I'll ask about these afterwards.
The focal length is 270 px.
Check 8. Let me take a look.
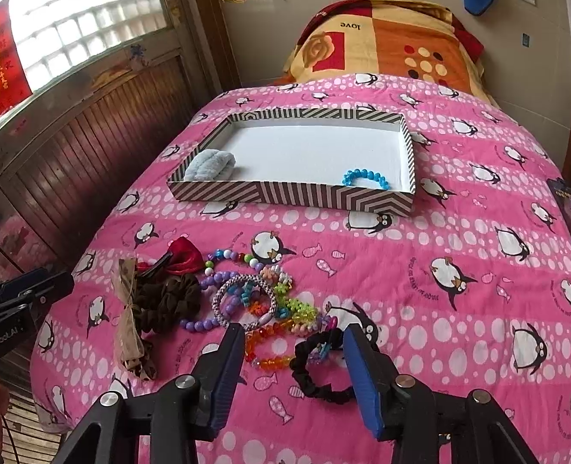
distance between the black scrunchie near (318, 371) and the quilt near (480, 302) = 0.167 metres
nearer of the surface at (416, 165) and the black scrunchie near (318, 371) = the black scrunchie near (318, 371)
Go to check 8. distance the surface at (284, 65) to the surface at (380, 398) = 0.976 metres
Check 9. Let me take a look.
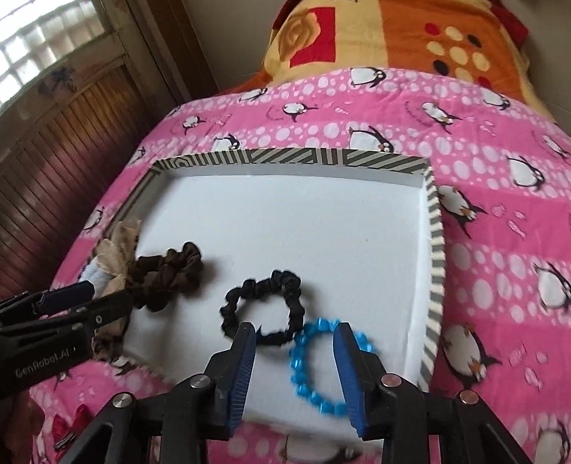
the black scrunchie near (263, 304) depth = 0.195 metres
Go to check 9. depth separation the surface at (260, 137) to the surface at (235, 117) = 0.052 metres
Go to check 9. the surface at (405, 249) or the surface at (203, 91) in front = the surface at (405, 249)
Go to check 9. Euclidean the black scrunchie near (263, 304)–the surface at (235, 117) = 0.309 metres
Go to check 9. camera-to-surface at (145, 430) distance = 0.055 metres
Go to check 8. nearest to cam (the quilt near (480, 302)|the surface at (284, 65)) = the quilt near (480, 302)
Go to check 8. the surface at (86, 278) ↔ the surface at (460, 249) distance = 0.479 metres
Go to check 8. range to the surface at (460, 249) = 0.241 metres
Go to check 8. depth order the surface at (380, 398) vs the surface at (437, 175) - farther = the surface at (437, 175)
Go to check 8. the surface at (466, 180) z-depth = 0.313 metres
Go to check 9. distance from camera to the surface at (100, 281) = 0.205 metres
